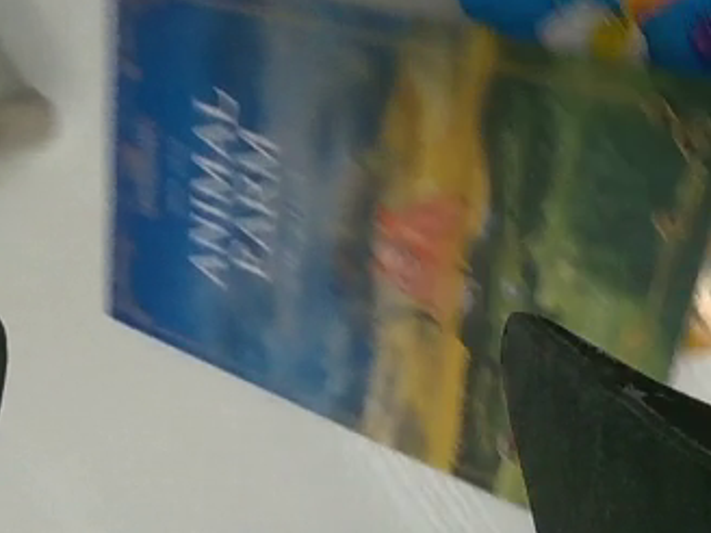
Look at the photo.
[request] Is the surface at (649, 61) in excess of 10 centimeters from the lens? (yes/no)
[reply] yes
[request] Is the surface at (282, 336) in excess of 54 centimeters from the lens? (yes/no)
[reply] no
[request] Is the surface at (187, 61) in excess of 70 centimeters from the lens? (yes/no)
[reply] no
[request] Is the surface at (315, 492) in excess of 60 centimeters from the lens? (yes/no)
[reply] no
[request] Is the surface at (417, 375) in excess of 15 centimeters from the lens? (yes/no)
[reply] yes
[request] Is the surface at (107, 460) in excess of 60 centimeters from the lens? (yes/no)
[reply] no
